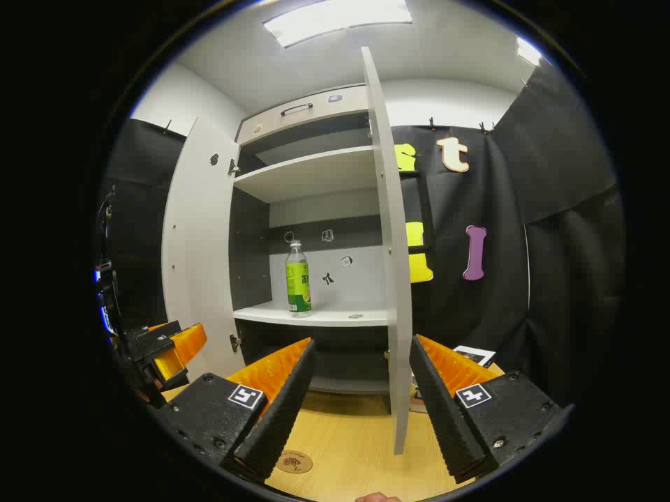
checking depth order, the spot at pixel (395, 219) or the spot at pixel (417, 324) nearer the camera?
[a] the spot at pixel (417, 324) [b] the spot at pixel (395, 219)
[b]
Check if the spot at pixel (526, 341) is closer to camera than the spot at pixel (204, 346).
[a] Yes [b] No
[b]
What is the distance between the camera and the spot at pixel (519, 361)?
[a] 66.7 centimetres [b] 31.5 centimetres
[a]
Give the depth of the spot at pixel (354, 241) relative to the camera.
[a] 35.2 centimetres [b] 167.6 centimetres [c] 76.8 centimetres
[c]
